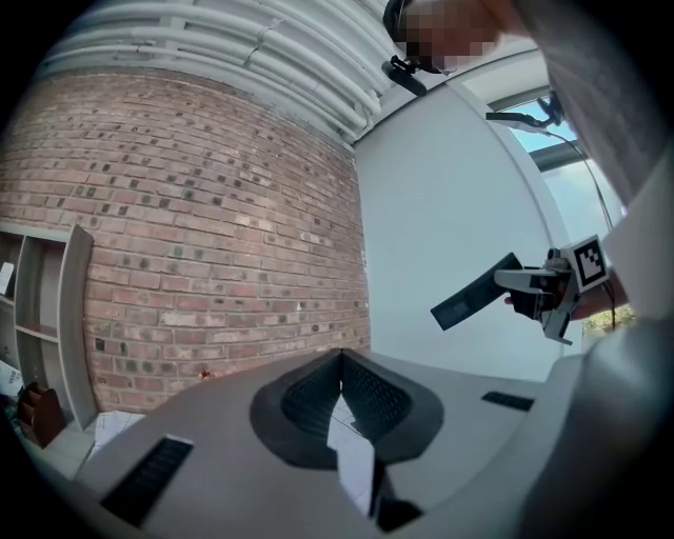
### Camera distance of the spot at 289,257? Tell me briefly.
73.2 centimetres or so.

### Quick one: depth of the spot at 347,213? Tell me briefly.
Approximately 109.1 centimetres.

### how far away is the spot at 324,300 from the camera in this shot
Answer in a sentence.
The camera is 82.9 centimetres from the spot at 324,300.

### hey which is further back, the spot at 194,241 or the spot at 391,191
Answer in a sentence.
It would be the spot at 391,191.

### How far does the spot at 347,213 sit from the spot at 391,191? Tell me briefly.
Roughly 35.9 centimetres.

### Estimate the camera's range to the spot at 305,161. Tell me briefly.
Somewhere near 91.7 centimetres.

